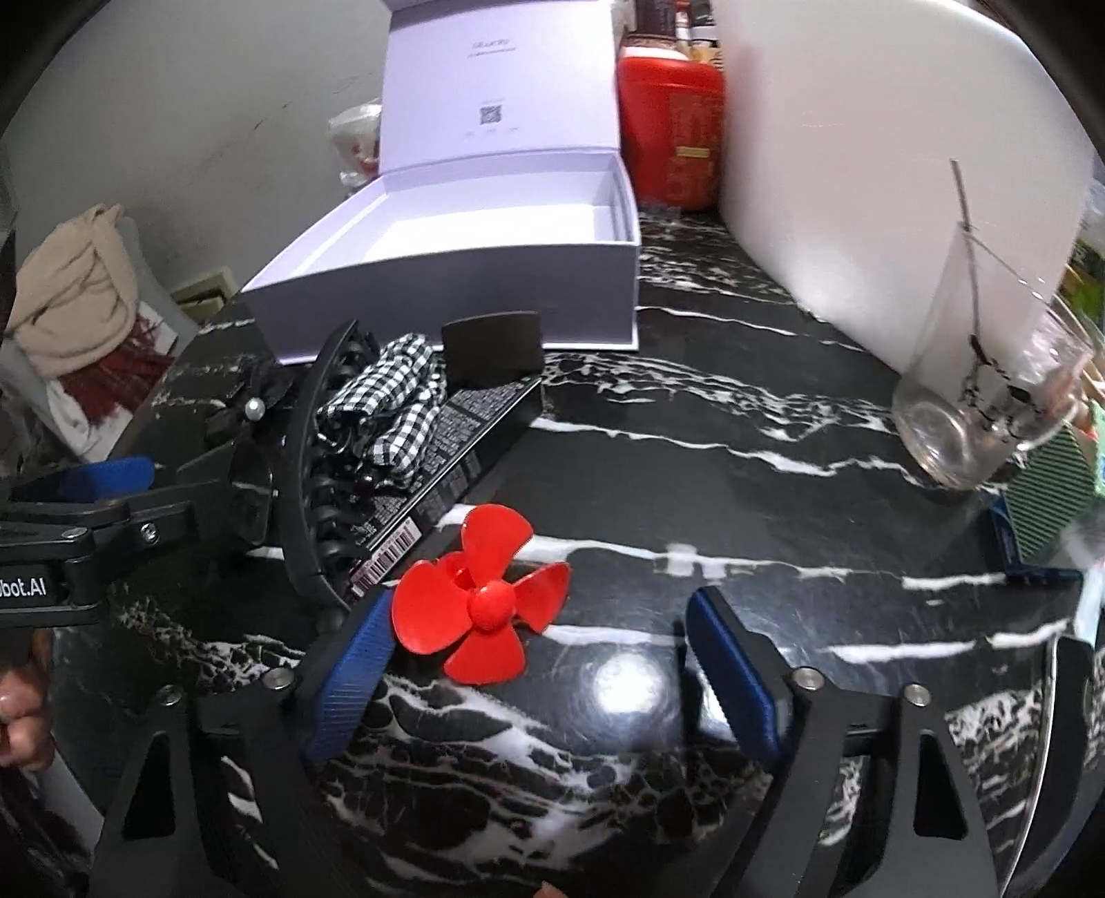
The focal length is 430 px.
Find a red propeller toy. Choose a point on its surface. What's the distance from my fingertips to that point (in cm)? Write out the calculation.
Where the fingertips would meet: at (548, 588), depth: about 12.9 cm
Red propeller toy: at (458, 597), depth: about 10.8 cm
Ahead = object depth - fingertip depth = 10.8 - 12.9 = -2.1 cm
Right of the fingertips: about -2.4 cm
Down from the fingertips: about -0.3 cm
Straight-line distance = sqrt(ahead^2 + right^2 + down^2) = sqrt((-2.1)^2 + (-2.4)^2 + (-0.3)^2) = 3.2 cm
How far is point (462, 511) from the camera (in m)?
0.156
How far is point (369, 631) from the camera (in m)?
0.089
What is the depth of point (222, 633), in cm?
12.8
